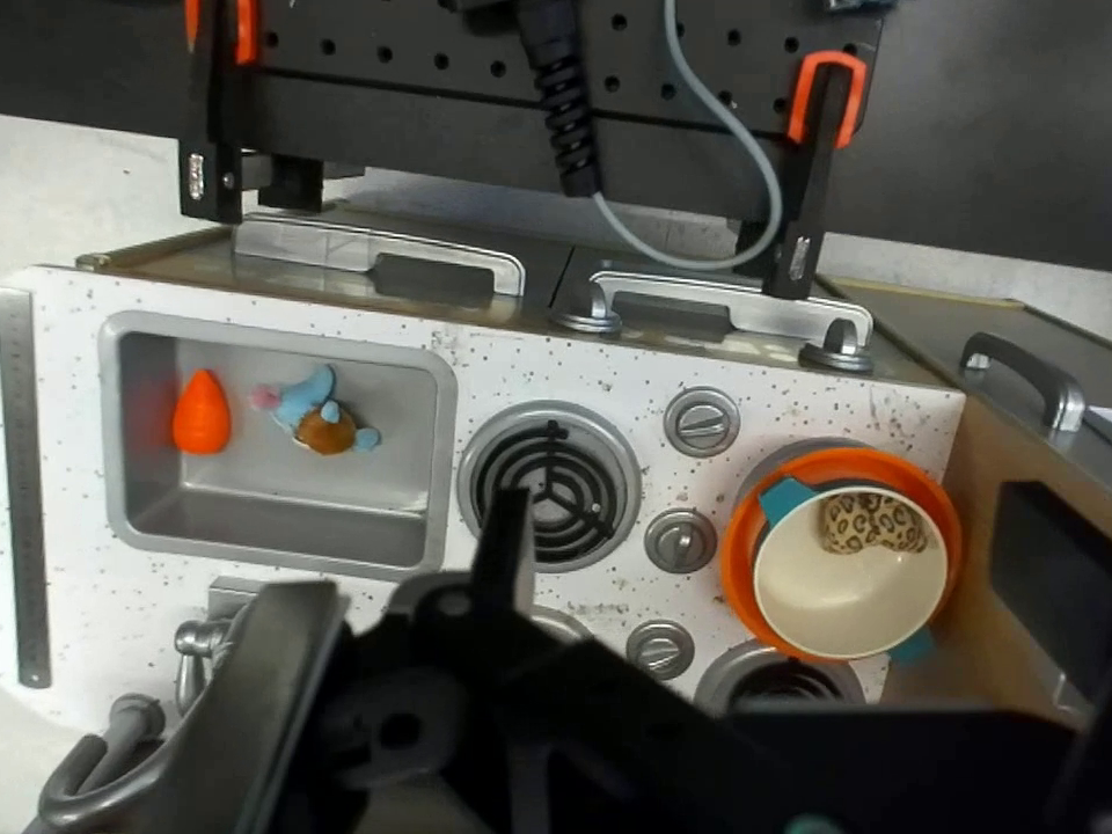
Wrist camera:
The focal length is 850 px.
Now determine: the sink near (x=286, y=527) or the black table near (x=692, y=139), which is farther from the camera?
I'd go with the sink.
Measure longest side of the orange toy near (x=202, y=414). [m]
About 0.069 meters, I think.
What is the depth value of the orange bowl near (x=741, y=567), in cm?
I'd estimate 58.1 centimeters.
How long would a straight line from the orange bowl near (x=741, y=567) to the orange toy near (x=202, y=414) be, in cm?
It's about 43.5 centimeters.
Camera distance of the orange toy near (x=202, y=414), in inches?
It's roughly 26.4 inches from the lens.
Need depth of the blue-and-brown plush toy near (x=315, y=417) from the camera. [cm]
Its depth is about 65.0 centimeters.
